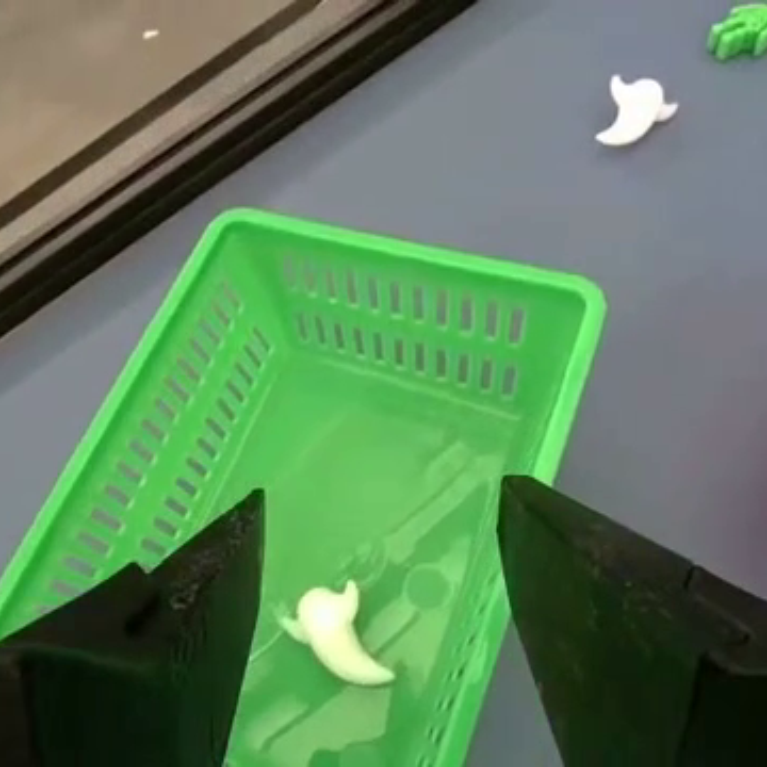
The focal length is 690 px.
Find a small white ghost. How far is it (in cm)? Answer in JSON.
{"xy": [335, 635], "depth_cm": 18.5}
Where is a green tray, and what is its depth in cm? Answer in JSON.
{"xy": [252, 339], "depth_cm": 23.0}
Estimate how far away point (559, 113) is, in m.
0.272
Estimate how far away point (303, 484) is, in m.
0.223
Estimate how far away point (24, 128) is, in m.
1.688
